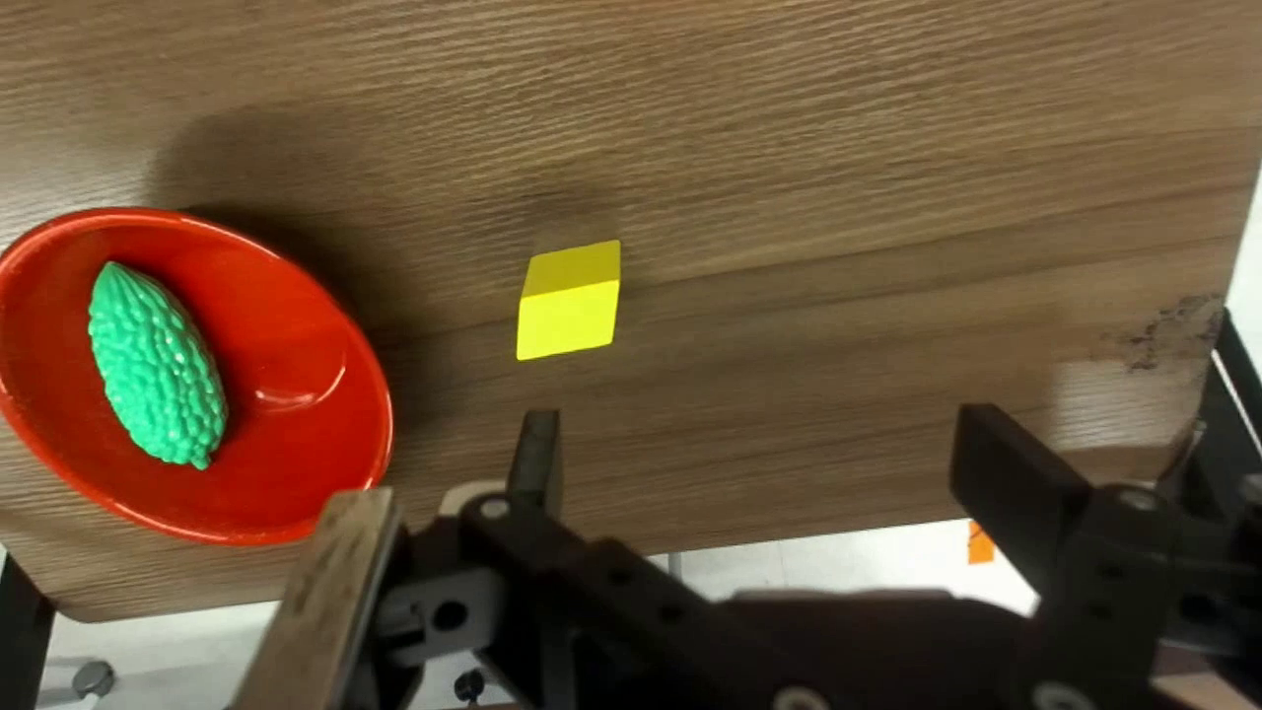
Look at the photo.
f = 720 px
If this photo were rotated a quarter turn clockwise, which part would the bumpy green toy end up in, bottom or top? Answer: Top
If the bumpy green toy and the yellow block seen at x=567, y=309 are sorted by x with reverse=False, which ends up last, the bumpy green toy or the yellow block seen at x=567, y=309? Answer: The yellow block
